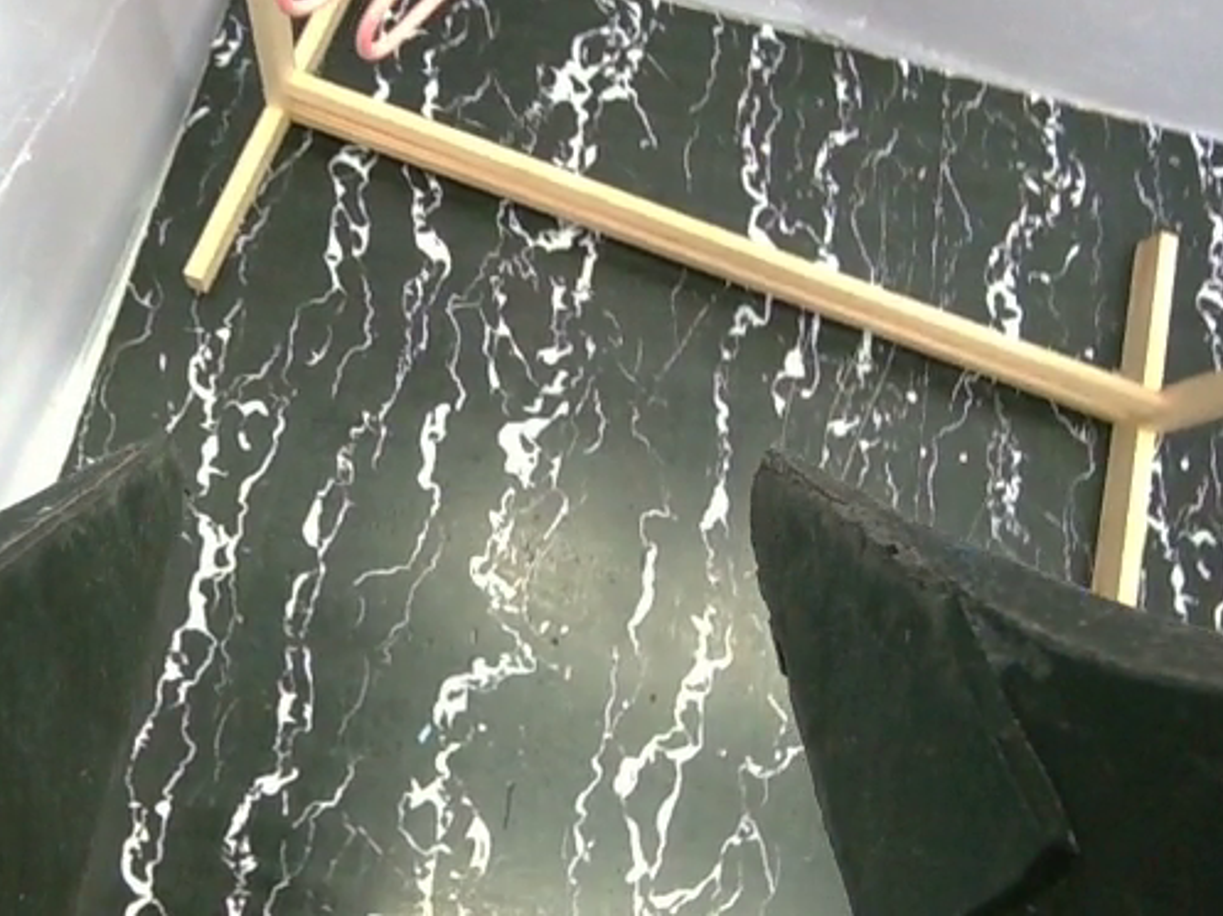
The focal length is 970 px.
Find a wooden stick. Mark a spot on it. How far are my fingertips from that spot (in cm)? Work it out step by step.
Where the fingertips would meet: pixel (460, 454), depth ≈ 14.9 cm
Wooden stick: pixel (323, 104), depth ≈ 60.7 cm
Forward = object depth - fingertip depth = 60.7 - 14.9 = 45.8 cm
Right of the fingertips ≈ -9.1 cm
Down from the fingertips ≈ -16.1 cm
Distance = √(forward² + right² + down²) = √(45.8² + (-9.1)² + (-16.1)²) = 49.4 cm
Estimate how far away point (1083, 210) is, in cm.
68.2
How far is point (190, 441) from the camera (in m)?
0.57
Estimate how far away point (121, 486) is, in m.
0.12
